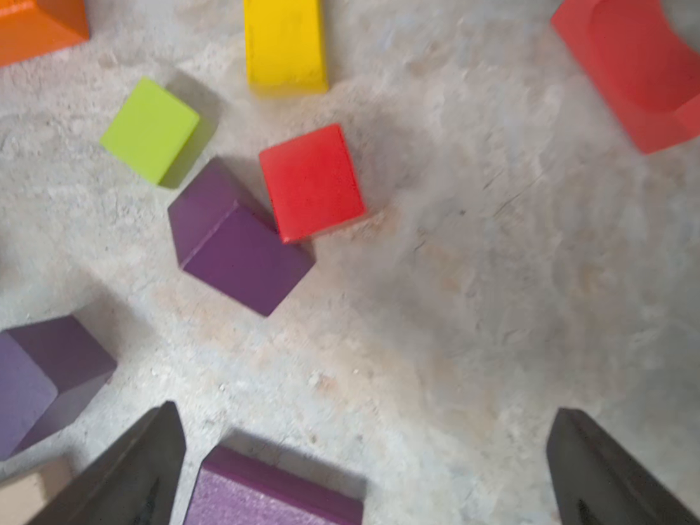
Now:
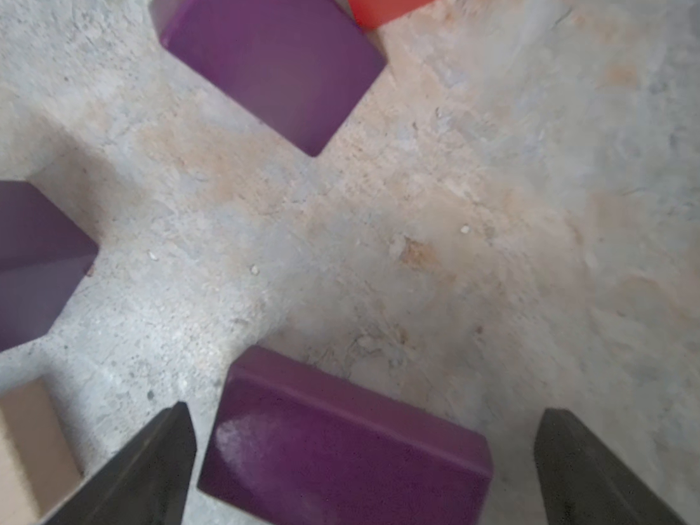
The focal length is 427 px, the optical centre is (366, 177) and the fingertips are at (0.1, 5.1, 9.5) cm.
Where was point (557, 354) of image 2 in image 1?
[407, 455]
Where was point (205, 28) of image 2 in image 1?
[208, 261]
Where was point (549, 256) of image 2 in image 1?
[405, 391]
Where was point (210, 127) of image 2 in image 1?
[200, 290]
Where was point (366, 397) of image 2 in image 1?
[287, 479]
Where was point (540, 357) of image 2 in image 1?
[397, 456]
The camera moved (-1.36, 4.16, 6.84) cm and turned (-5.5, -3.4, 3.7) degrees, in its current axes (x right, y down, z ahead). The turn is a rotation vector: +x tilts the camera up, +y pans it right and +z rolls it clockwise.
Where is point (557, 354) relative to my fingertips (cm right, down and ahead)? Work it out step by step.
Same point in image 1: (407, 455)
Lens distortion: small
Without the rotation = (407, 455) rotated by (5.5, 3.4, -3.7) degrees = (446, 398)
Parallax in x = 446 − 557 = -111 px
Pixels from centre = 446 − 366 = 80 px
Depth = (focal length × move right − pixels from centre × move ahead) ÷ parallax = (427 × (-1.36) − 80 × 6.84) ÷ (-111) = (-580.72 − 547.2) ÷ (-111) = -1127.92 ÷ (-111) = 10.2 cm
Right of the camera ≈ 4.6 cm
Down from the camera ≈ 3.9 cm
From the fingertips = (right, down, depth) − fingertips = (4.6, 3.9, 10.2) − (0.1, 5.1, 9.5) = (4.5, -1.2, 0.7) cm
Between the fingers? maybe
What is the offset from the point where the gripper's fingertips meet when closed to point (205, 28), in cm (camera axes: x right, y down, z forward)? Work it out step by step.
Same point in image 1: (208, 261)
Lens distortion: small, but non-square pixels can throw off triangulation
Depth by eye ≈ 8.2 cm
Right of the camera ≈ -3.1 cm
Down from the camera ≈ -2.7 cm
From the fingertips = (right, down, depth) − fingertips = (-3.1, -2.7, 8.2) − (0.1, 5.1, 9.5) = (-3.2, -7.8, -1.3) cm
Between the fingers? no
